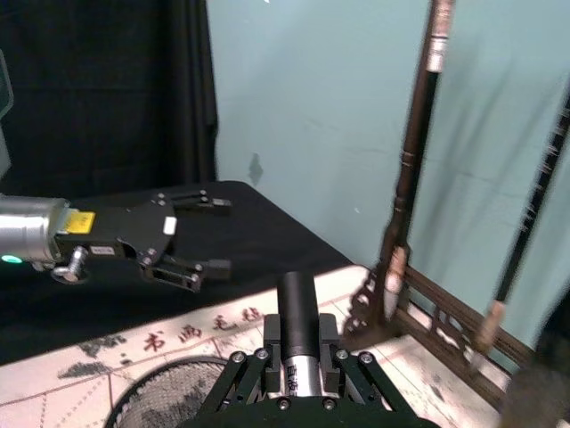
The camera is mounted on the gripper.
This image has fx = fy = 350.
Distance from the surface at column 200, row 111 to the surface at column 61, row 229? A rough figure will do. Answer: about 0.64 meters
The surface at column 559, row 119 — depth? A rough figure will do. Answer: about 0.18 meters
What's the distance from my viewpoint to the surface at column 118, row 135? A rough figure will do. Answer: about 0.81 meters
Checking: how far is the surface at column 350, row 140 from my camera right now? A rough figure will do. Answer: about 0.49 meters
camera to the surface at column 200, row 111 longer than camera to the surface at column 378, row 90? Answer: yes
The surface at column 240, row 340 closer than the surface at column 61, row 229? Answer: no
